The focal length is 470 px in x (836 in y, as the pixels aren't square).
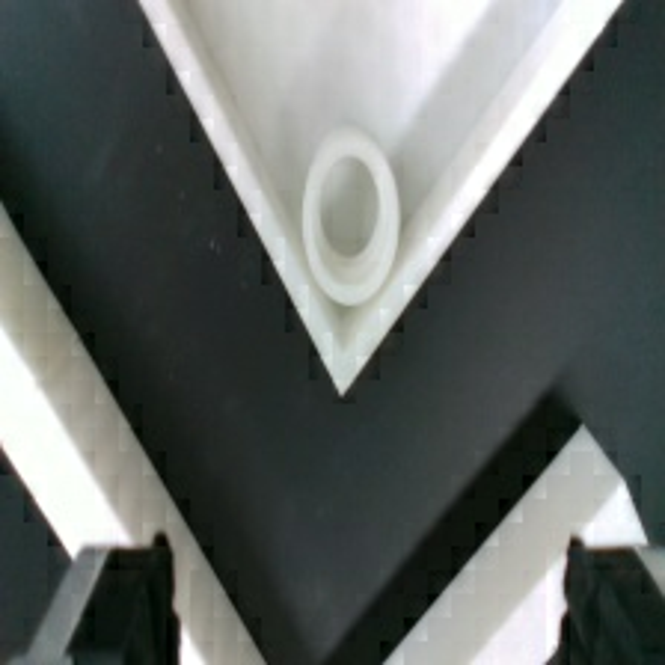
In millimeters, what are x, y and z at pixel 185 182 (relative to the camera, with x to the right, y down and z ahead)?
(-58, -31, 179)

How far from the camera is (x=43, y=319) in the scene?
0.579ft

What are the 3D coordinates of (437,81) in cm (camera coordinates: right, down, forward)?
(3.7, -5.1, 17.2)

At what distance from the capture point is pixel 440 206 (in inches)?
6.24

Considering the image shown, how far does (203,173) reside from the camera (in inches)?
7.03

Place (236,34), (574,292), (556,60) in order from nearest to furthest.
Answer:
1. (556,60)
2. (236,34)
3. (574,292)

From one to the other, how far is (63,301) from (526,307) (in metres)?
0.185

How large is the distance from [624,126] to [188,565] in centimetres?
19.9

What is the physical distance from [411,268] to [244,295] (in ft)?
0.227

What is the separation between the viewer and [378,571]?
0.689ft

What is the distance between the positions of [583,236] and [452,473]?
76mm

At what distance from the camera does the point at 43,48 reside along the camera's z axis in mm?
170

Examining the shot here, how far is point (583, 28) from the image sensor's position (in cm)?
14.2

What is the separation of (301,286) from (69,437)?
0.088 meters

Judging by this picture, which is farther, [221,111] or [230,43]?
[230,43]

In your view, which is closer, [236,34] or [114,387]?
[236,34]

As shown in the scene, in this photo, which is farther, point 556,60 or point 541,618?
point 541,618

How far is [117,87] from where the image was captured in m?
0.173

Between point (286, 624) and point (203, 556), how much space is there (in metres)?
0.041

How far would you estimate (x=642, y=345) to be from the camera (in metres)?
0.198

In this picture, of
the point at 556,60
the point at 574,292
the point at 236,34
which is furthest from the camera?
the point at 574,292

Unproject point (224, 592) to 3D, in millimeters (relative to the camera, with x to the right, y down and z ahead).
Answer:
(-50, 66, 208)

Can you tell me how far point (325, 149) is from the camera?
149 mm
